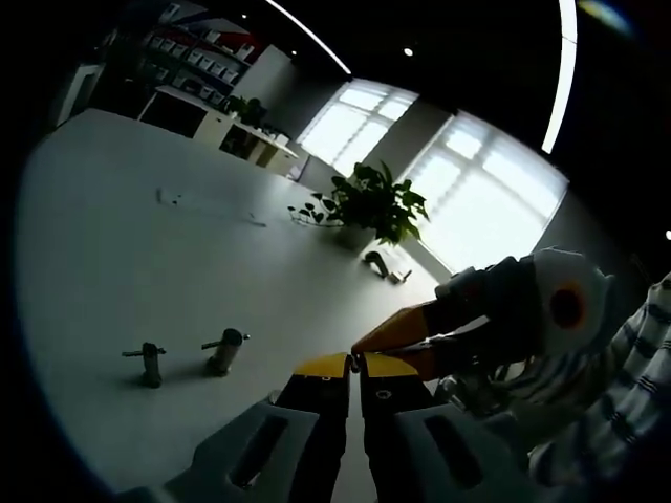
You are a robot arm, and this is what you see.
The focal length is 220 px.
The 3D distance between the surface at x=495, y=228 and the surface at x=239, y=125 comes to 3.41 m.
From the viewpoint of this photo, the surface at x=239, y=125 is 2.31 m away.
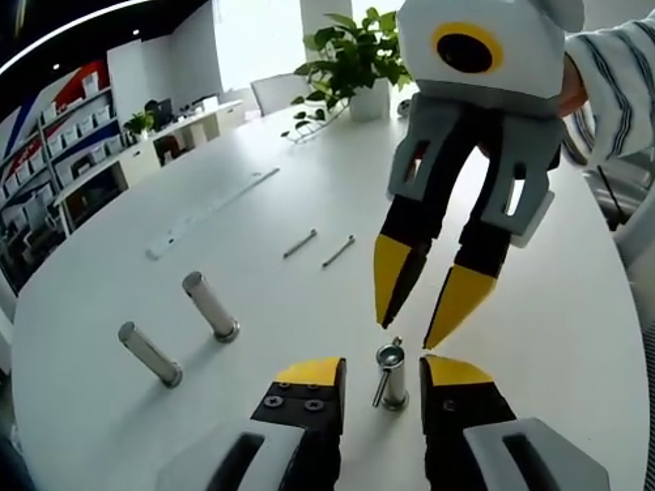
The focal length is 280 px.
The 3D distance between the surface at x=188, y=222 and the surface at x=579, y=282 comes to 0.54 m.
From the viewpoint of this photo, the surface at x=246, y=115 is 3.29 m away.
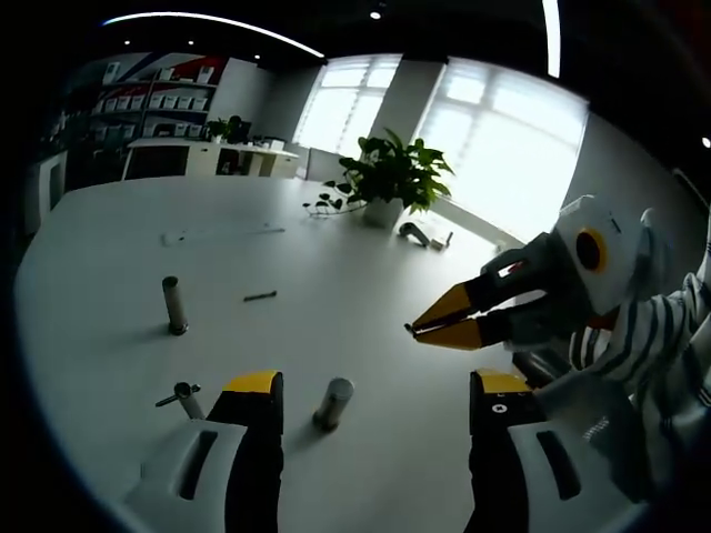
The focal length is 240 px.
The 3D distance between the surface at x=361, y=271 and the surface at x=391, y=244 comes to 0.25 m.
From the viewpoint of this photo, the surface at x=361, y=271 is 0.49 m away.
